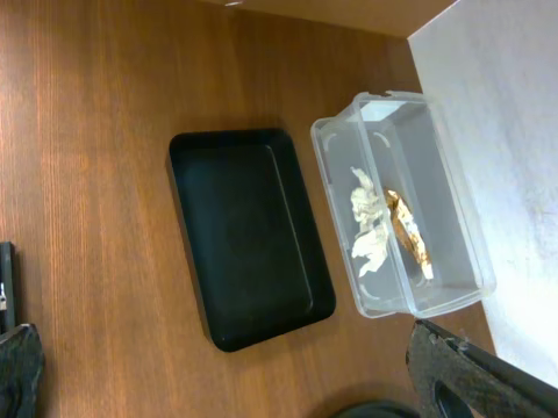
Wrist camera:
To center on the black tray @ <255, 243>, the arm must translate right.
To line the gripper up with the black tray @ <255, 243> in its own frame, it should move 0.035 metres right and 0.196 metres down.
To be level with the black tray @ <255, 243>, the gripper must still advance 0.373 metres.
